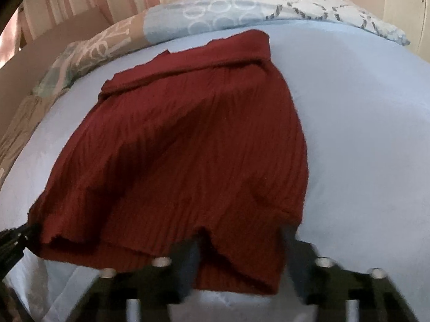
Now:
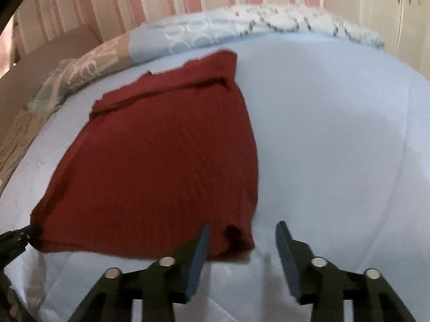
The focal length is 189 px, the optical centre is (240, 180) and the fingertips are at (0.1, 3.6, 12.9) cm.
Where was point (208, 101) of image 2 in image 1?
[240, 83]
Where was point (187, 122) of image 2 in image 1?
[214, 104]
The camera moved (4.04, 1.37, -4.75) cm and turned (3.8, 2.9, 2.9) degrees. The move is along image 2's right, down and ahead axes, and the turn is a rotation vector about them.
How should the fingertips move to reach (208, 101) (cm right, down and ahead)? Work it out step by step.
Match in image 1: (240, 83)
Lens distortion: too large to triangulate
Depth by eye: about 30.6 cm
Right of the camera: about -5.6 cm
Down from the camera: about -13.6 cm
From the fingertips = (right, down, depth) - fingertips = (-5.6, -13.6, 30.6) - (0.1, 3.6, 12.9) = (-5.7, -17.2, 17.7) cm
Is that point where the fingertips would close? no
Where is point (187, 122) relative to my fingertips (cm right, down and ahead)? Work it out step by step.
Match in image 1: (214, 104)
Lens distortion: too large to triangulate
Depth by eye: about 27.2 cm
Right of the camera: about -8.0 cm
Down from the camera: about -8.9 cm
From the fingertips = (right, down, depth) - fingertips = (-8.0, -8.9, 27.2) - (0.1, 3.6, 12.9) = (-8.1, -12.5, 14.3) cm
Is that point where the fingertips would close? no
